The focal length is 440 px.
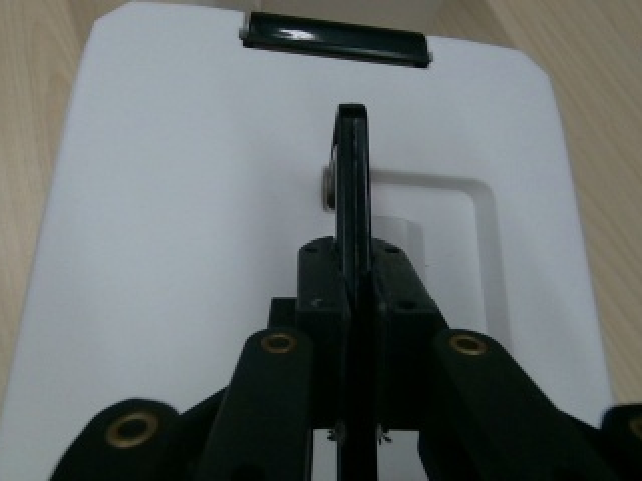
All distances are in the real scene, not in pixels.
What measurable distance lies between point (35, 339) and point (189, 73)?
0.088m

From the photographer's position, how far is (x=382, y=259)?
0.094 m

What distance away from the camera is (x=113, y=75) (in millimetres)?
129

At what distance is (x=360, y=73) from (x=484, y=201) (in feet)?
0.195

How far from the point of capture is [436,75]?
156 mm

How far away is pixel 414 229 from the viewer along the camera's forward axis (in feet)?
0.440

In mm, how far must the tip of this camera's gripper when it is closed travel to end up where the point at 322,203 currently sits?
21

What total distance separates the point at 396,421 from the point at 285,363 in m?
0.026

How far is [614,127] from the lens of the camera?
328mm

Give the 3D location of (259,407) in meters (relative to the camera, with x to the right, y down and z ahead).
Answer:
(-0.008, 0.022, 0.056)

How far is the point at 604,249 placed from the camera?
291mm

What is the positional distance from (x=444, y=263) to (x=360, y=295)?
0.168 feet

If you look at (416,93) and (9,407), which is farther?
(416,93)

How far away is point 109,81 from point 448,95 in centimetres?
11.1

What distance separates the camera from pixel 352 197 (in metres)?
0.097

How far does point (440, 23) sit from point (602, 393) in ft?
0.976

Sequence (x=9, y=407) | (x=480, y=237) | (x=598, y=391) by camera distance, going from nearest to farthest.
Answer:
1. (x=9, y=407)
2. (x=598, y=391)
3. (x=480, y=237)

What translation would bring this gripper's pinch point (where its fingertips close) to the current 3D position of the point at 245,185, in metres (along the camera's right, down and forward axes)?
(-0.025, -0.022, 0.008)

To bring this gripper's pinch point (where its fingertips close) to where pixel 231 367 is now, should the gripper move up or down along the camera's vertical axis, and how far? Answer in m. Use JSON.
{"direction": "down", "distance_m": 0.023}

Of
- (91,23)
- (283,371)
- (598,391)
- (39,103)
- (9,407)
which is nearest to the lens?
(283,371)

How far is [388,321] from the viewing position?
0.244 ft

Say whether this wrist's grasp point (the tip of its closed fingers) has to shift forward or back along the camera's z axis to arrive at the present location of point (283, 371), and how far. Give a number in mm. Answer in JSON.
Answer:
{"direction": "back", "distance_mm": 50}

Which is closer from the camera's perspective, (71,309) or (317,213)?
(71,309)

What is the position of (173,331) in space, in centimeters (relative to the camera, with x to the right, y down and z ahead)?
(-3.4, 2.1, 9.9)

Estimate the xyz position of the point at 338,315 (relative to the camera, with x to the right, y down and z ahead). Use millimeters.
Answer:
(3, 13, 74)

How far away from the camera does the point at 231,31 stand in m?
0.146
